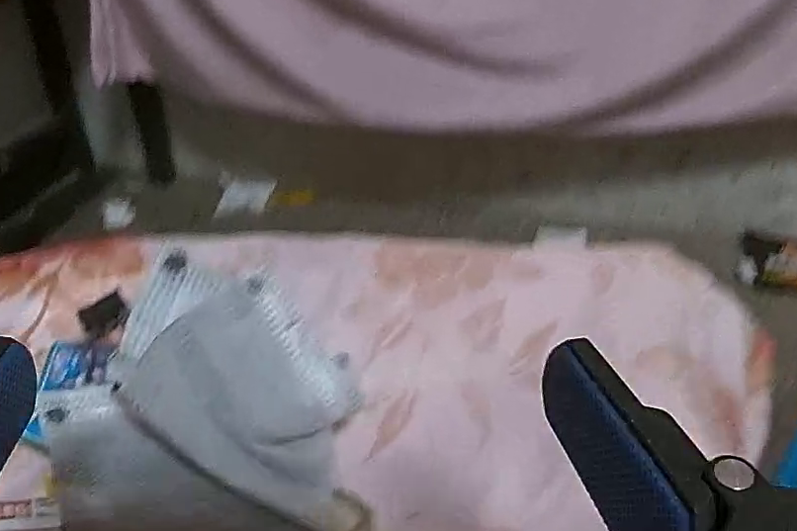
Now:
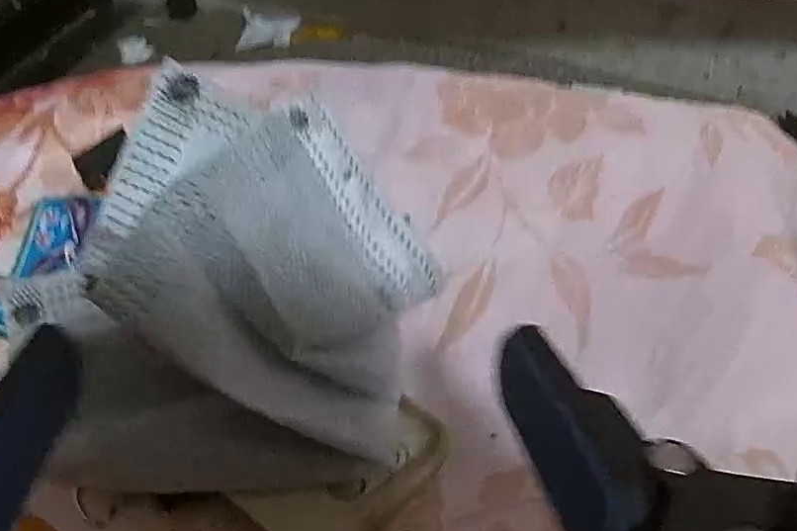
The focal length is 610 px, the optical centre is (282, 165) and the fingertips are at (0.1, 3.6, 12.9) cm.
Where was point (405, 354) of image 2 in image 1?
[342, 459]
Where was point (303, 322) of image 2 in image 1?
[261, 423]
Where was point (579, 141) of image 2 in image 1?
[486, 290]
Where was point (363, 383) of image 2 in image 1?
[306, 474]
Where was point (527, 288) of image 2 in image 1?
[441, 407]
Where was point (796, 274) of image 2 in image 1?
[674, 377]
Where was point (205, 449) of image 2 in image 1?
[189, 517]
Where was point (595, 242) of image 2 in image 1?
[497, 367]
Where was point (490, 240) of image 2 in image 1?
[411, 372]
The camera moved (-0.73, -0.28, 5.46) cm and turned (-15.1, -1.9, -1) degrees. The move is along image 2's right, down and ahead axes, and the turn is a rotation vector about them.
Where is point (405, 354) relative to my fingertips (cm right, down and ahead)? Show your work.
Match in image 1: (342, 459)
Lens distortion: too large to triangulate
Depth ≈ 16.0 cm
Right of the camera ≈ 3.4 cm
Down from the camera ≈ 5.2 cm
Offset = (right, down, depth) - fingertips = (3.4, 5.2, 16.0) - (0.1, 3.6, 12.9) = (3.3, 1.6, 3.1) cm
Would closing now pinch that exact spot? no
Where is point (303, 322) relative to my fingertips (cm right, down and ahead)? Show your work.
Match in image 1: (261, 423)
Lens distortion: too large to triangulate
Depth ≈ 11.6 cm
Right of the camera = (x - centre x) * depth / focal length = (303 - 282) * 11.6 / 610 = 0.4 cm
Down from the camera = (y - centre y) * depth / focal length = (322 - 165) * 11.6 / 610 = 3.0 cm
Offset = (right, down, depth) - fingertips = (0.4, 3.0, 11.6) - (0.1, 3.6, 12.9) = (0.3, -0.6, -1.3) cm
Would closing now pinch that exact spot? yes
